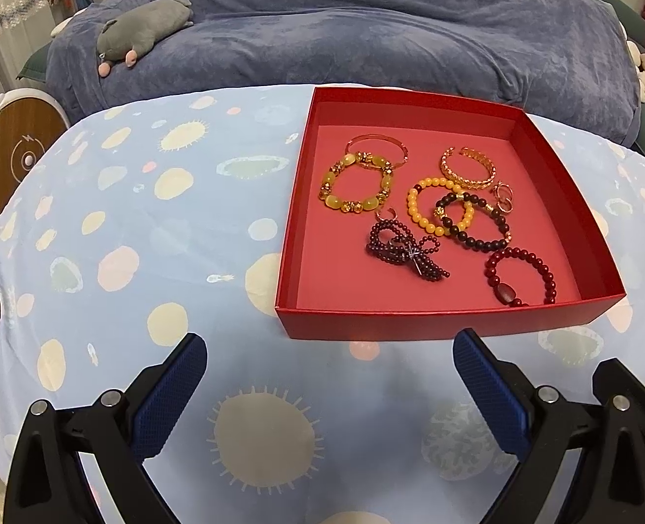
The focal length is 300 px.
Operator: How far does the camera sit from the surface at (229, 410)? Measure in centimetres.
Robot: Roughly 16.6 centimeters from the viewpoint.
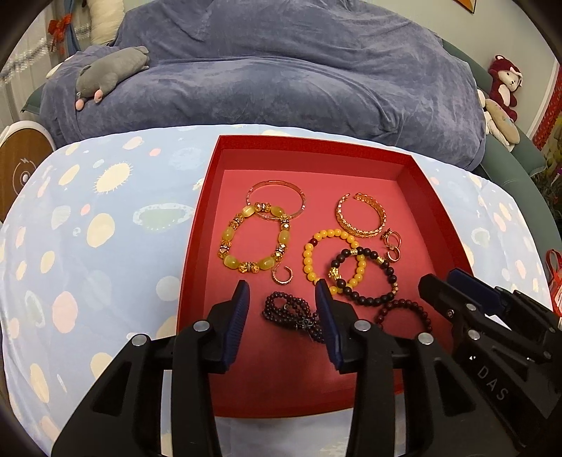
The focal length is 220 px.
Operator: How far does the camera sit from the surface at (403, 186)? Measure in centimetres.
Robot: Roughly 25.7 centimeters from the viewpoint.
